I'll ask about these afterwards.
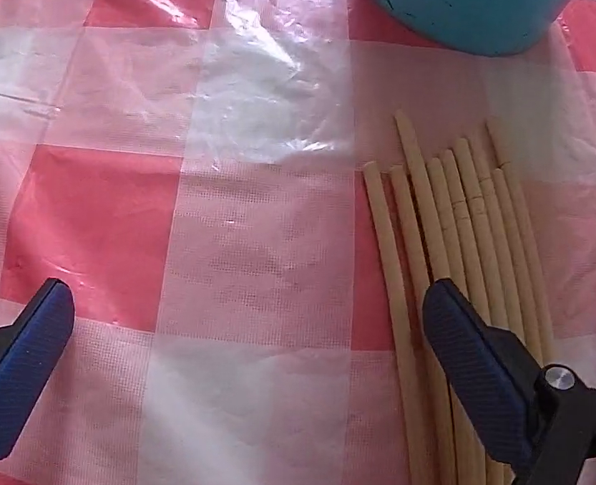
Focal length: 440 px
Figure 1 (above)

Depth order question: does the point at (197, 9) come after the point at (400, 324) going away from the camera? Yes.
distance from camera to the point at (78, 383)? 11.2 centimeters from the camera.
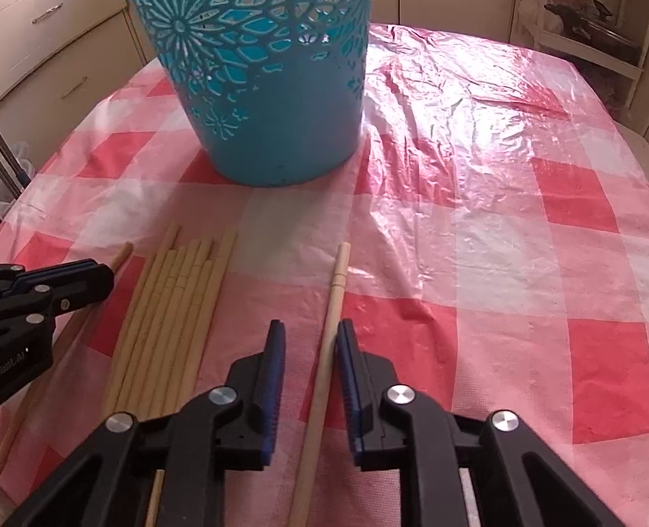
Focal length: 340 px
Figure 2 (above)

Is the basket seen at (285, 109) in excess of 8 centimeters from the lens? Yes.
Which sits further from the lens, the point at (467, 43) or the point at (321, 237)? The point at (467, 43), by depth.
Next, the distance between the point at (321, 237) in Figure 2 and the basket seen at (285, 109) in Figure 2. Approximately 6.2 centimeters.
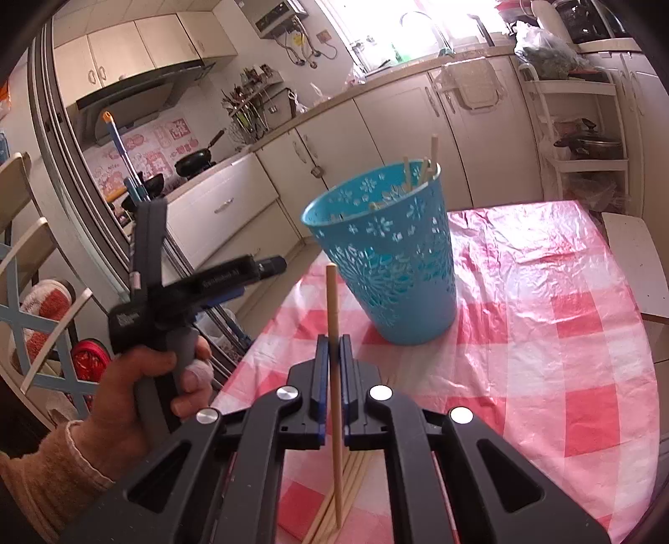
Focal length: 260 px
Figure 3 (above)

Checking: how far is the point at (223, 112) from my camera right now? It's 164.4 centimeters away.
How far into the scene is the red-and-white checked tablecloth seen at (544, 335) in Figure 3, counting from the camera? 17.9 centimeters, roughly.
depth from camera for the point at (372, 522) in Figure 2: The depth is 8.9 centimeters.
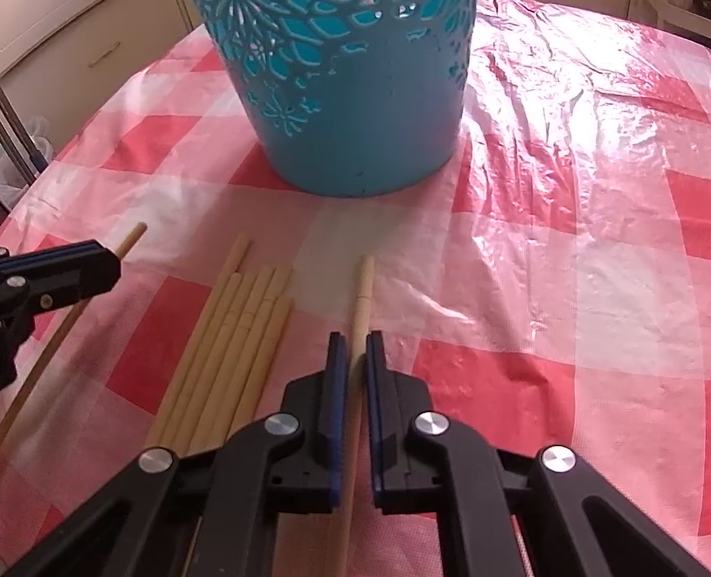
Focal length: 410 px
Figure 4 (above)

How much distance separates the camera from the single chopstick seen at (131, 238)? 16.9 centimeters.
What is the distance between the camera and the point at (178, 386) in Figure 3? It's 15.8 centimeters away.
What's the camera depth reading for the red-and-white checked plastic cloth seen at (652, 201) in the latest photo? Roughly 14.7 centimeters.
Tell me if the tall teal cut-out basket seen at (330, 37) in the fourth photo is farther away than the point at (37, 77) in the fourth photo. No.
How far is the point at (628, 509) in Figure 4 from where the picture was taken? 5.2 centimeters, roughly.
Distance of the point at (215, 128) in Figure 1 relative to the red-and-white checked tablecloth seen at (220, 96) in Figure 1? I'd say 1.3 centimeters.
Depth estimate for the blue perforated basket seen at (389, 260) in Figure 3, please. 18.9 centimeters.
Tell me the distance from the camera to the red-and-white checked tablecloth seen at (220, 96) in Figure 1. The depth is 14.4 centimeters.
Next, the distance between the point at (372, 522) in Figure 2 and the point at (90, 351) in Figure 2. About 14.4 centimeters, straight-line.
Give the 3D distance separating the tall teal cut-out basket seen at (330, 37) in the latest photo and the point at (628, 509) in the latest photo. I get 13.9 centimeters.
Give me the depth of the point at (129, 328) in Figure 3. 12.7 centimeters from the camera.
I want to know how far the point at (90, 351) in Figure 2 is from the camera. Roughly 13.2 centimeters.
